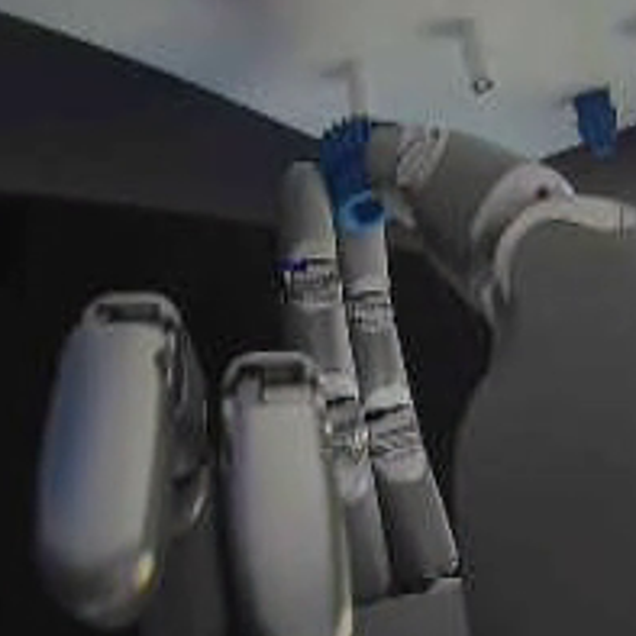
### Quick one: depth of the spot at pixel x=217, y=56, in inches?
Looks like 5.2 in.

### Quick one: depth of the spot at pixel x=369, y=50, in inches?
Looks like 5.5 in.

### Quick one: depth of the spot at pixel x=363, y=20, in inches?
Looks like 5.0 in.

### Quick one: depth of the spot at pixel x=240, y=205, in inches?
Looks like 10.4 in.

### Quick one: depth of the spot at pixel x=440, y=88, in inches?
Looks like 6.6 in.

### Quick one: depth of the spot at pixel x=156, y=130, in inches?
Looks like 7.1 in.

